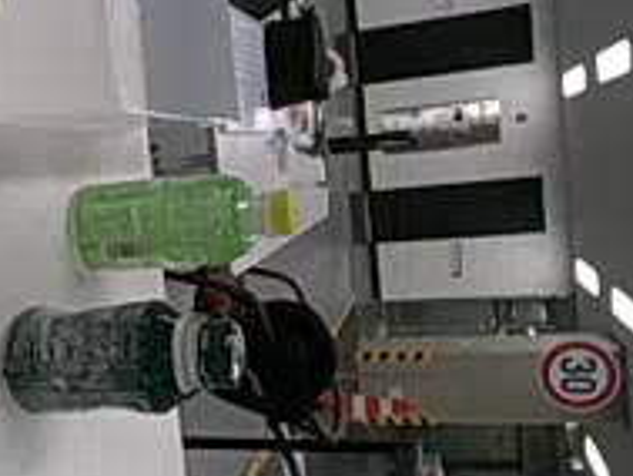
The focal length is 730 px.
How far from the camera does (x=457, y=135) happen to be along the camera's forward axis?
327.69 inches

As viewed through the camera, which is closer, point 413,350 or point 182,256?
point 182,256

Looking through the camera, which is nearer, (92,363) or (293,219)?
(92,363)

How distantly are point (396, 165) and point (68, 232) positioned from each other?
7977 millimetres

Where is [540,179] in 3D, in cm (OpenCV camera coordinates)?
(229.8, -62.0, 820.7)

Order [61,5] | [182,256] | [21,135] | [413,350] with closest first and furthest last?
[61,5] < [21,135] < [182,256] < [413,350]

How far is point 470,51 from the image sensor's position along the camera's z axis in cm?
820.0

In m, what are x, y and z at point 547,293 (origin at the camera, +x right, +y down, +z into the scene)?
(2.401, 0.589, 8.350)

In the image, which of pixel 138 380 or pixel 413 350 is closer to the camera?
pixel 138 380

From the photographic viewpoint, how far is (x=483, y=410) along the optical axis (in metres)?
7.262

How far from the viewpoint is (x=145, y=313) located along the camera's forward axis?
39.4 cm

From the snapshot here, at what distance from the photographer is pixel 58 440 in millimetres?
450

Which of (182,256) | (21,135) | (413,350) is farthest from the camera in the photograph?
(413,350)

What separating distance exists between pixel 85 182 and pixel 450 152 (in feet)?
26.168

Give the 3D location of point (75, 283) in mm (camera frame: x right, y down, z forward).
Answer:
(-168, 32, 487)

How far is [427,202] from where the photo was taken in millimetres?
8421

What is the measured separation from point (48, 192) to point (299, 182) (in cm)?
141.5

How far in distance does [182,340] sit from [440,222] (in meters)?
8.165

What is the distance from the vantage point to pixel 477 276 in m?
8.479

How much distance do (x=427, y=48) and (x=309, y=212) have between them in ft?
22.020

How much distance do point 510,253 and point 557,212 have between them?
24.63 inches

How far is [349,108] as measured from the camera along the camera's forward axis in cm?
855.2

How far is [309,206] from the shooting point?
6.490ft
